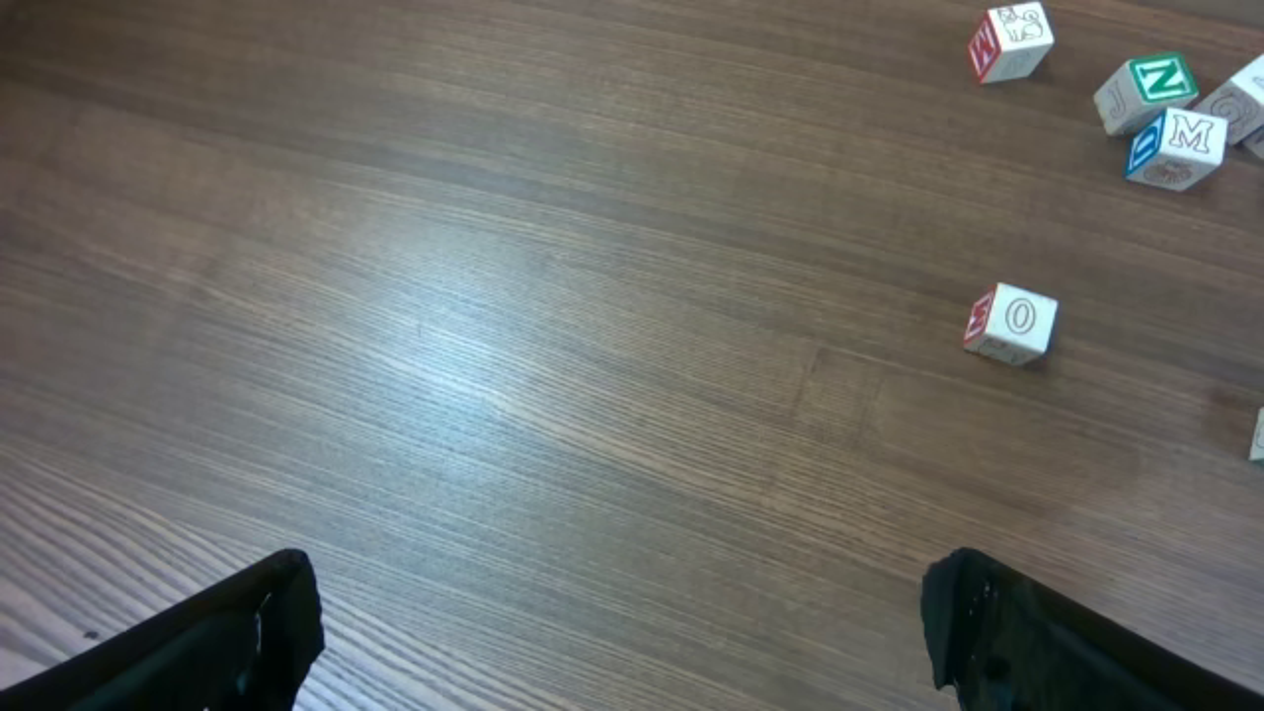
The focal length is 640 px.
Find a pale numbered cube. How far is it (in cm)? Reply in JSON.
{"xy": [1178, 145], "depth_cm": 35.3}
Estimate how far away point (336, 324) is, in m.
0.385
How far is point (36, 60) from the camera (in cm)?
45.7
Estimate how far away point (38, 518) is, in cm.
36.3
